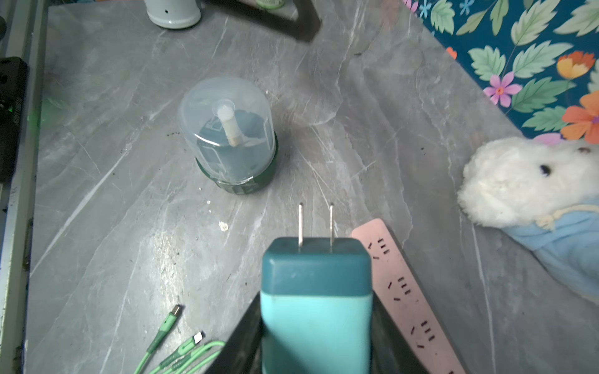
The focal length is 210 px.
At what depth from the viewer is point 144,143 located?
292 millimetres

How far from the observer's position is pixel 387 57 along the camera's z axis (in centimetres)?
42.3

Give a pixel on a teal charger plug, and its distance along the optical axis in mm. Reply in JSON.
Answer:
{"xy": [316, 285], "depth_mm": 69}

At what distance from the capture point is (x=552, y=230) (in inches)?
8.37

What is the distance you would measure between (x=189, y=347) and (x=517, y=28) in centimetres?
62.3

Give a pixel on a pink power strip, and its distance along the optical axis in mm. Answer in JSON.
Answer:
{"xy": [401, 288], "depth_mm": 221}

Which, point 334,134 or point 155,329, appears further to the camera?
point 334,134

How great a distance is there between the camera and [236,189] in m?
0.24

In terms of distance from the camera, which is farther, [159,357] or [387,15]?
[387,15]

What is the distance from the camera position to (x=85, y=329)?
205mm

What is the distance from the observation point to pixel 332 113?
0.35 meters

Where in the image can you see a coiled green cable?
(181, 349)

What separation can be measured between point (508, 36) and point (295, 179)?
0.43m

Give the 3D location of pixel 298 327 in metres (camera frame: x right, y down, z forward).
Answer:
(-0.004, 0.045, 0.070)

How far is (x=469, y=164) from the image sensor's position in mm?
286

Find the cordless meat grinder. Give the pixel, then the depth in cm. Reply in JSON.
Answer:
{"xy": [232, 142], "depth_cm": 19.0}

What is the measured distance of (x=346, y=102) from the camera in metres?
0.36

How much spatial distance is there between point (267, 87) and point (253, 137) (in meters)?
0.19

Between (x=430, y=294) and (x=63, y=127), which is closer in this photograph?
(x=430, y=294)

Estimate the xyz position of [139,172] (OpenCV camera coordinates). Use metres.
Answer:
(-0.223, -0.012, 0.275)

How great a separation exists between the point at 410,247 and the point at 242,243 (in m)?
0.21
